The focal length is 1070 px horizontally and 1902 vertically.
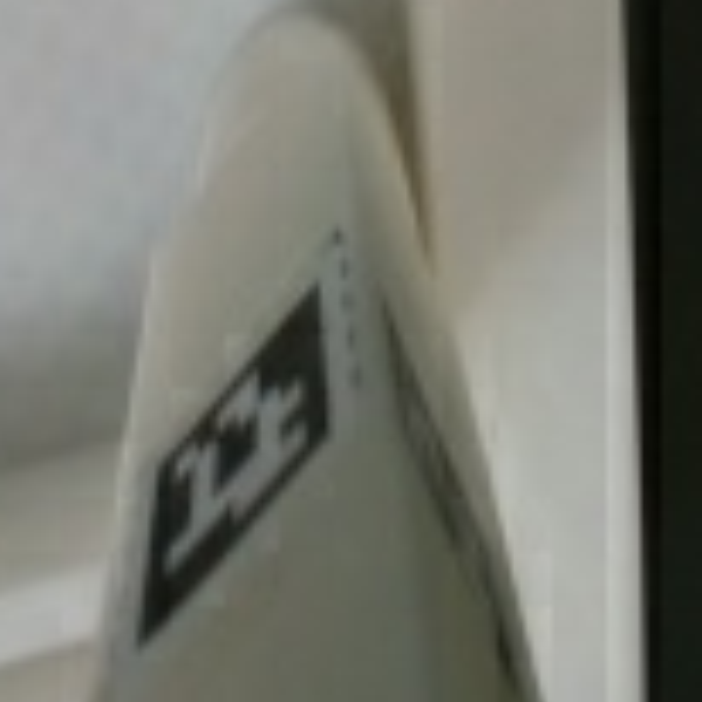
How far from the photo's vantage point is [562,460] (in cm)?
16.5

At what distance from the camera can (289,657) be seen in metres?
0.078

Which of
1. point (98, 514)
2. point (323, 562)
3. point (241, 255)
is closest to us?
point (323, 562)

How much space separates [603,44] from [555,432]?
0.034 meters

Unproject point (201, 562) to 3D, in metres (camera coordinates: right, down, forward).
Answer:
(-0.013, 0.010, 0.094)

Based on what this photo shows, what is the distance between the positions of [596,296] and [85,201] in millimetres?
83

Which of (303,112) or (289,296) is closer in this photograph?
(289,296)

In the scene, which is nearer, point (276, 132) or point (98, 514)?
point (276, 132)

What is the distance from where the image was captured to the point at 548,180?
0.155 m

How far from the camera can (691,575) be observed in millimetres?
202

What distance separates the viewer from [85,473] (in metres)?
0.180

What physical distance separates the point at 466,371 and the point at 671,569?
2.41 inches

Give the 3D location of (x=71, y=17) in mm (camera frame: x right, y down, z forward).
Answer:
(-45, -30, 170)

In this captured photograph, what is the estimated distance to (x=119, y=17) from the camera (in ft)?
0.562

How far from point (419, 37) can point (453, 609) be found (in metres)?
0.079

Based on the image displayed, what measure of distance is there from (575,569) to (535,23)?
0.162 feet

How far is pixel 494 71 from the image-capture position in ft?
0.497

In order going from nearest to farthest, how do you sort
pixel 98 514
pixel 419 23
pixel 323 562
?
pixel 323 562
pixel 419 23
pixel 98 514

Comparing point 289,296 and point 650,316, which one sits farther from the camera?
point 650,316

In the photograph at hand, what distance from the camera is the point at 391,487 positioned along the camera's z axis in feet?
0.271

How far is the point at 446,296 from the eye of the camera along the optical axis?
159 millimetres

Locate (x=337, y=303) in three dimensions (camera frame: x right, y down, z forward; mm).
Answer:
(-1, -3, 100)

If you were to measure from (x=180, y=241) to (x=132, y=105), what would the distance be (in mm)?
54
